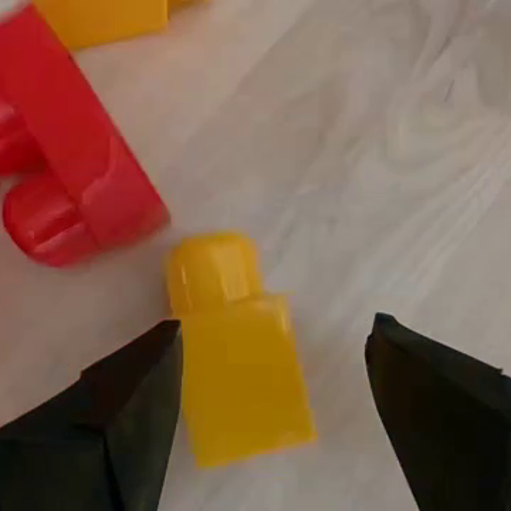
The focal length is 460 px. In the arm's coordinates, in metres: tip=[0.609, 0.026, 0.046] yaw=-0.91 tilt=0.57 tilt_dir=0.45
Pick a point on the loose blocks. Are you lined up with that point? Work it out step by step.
Loose blocks: at (227, 348)
Where the gripper would land: (268, 337)
Error right in the image ≈ -0.010 m
Error up in the image ≈ -0.003 m
Image right, in the arm's axes = (cos(yaw), sin(yaw)) = (cos(-0.91), sin(-0.91)) = (0.614, -0.790)
Image up, in the arm's axes = (-sin(yaw), cos(yaw)) = (0.790, 0.614)
Move = error right · image right + error up · image up = -0.010 · (0.614, -0.790) + (-0.003) · (0.790, 0.614) = (-0.009, 0.006) m
New position = tip + move = (0.609, 0.026) + (-0.009, 0.006) = (0.600, 0.032) m
Distance to move = √((-0.009)² + 0.006²) = 0.011 m
Lined up (within 0.02 m)? 0.011 < 0.02, so yes
